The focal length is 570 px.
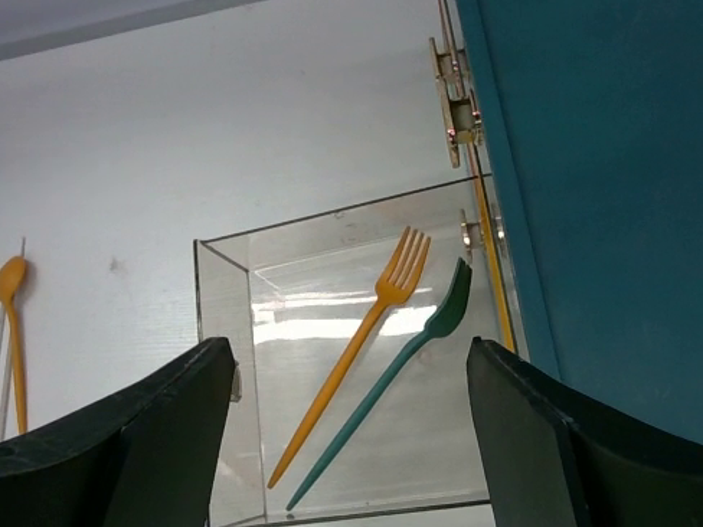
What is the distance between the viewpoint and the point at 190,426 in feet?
0.38

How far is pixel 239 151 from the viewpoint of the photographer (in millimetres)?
509

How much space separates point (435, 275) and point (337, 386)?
11.2 centimetres

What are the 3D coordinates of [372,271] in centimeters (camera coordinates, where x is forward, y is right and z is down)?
(44.7, 1.6, 0.6)

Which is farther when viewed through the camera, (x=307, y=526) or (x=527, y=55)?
(x=307, y=526)

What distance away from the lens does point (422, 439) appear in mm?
401

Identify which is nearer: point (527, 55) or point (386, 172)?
point (527, 55)

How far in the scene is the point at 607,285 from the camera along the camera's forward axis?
180mm

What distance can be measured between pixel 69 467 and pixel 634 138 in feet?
0.63

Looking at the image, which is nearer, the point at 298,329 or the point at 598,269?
the point at 598,269

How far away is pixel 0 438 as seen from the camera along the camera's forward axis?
18.73 inches

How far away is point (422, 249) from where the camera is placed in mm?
343

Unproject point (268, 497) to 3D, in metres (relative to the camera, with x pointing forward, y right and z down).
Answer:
(0.414, -0.061, 0.173)

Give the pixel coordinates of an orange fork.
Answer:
[381,307]

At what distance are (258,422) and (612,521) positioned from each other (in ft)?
1.28

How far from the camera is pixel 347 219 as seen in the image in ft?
1.06

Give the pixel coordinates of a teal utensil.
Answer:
(427, 334)

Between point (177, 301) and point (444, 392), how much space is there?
0.765ft

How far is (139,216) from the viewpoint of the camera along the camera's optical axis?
51.3 cm
